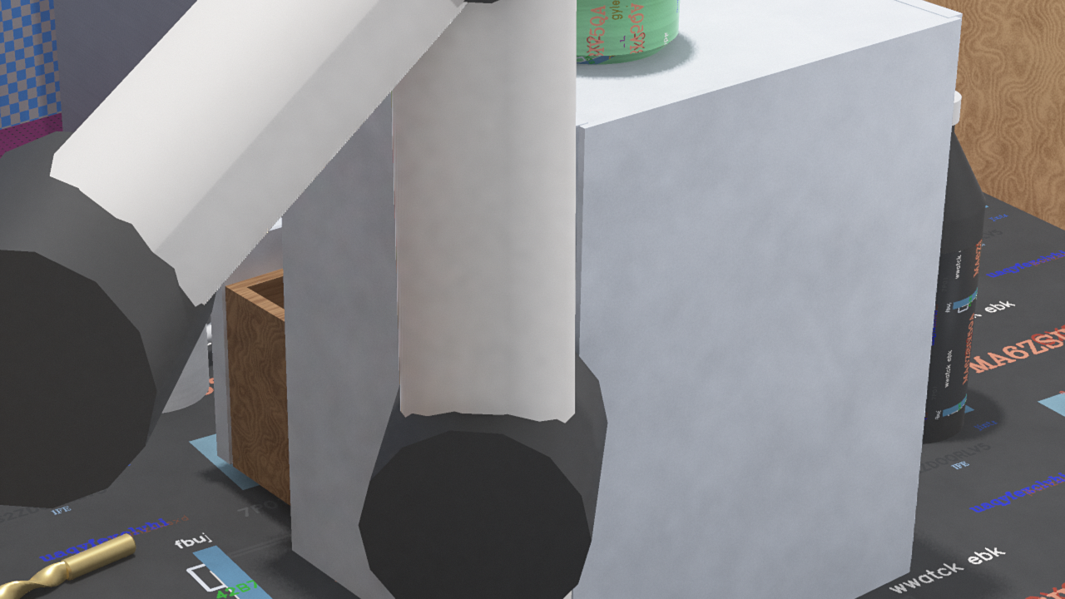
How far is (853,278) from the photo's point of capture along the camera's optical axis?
3.667 ft

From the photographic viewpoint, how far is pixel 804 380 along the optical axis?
3.673 feet

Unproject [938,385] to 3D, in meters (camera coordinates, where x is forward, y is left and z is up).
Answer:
(1.339, -0.224, -0.048)

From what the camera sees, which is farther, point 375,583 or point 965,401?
point 965,401

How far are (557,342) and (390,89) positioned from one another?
141 millimetres

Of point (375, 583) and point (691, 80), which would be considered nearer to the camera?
point (691, 80)

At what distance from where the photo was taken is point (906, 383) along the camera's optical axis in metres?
1.172

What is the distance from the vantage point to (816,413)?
1.134 metres

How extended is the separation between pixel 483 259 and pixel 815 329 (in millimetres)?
265

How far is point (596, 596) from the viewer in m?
1.075

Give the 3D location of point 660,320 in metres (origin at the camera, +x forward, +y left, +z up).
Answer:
(1.040, -0.055, -0.009)

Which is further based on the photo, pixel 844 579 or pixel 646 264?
pixel 844 579

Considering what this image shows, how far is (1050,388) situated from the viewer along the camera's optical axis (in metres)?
1.418

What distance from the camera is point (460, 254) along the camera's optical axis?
35.20 inches

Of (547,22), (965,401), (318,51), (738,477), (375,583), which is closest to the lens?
(318,51)

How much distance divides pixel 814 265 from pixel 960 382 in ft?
0.929

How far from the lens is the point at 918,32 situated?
3.571 feet

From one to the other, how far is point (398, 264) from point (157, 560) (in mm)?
365

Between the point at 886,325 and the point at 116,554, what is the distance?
0.401 m

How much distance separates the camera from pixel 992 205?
1667 mm

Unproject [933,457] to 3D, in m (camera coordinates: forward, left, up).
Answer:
(1.339, -0.221, -0.087)

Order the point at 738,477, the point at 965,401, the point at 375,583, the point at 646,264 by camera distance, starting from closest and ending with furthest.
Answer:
1. the point at 646,264
2. the point at 738,477
3. the point at 375,583
4. the point at 965,401

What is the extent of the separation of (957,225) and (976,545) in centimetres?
17.3
